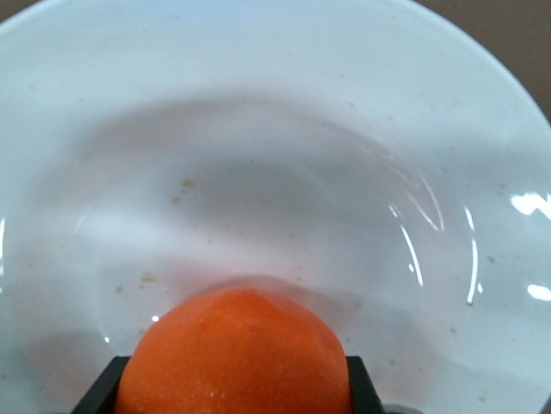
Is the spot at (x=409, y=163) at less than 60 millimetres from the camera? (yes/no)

no

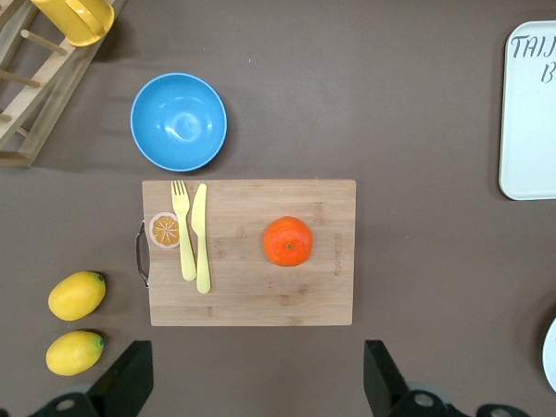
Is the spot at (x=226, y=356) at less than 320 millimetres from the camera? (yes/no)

no

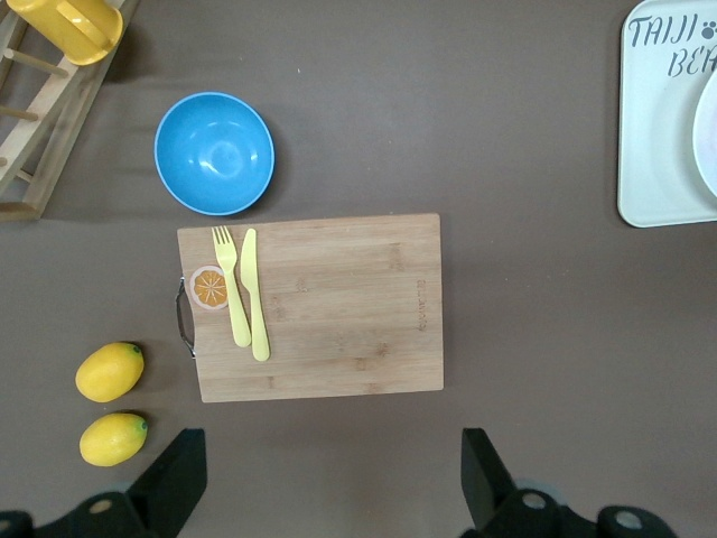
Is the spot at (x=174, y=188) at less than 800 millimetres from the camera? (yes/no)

yes

